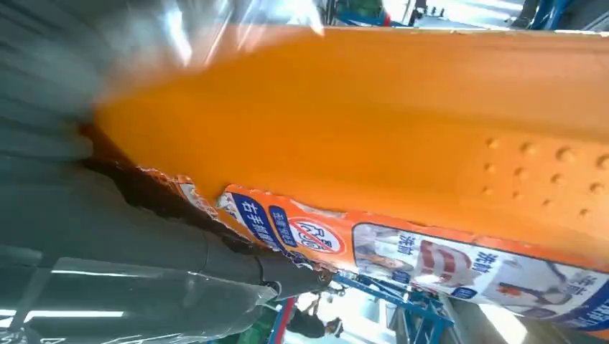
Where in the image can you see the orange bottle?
(403,136)

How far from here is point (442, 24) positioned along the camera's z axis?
5.19m

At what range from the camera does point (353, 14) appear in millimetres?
2380

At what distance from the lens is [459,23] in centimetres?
512.3
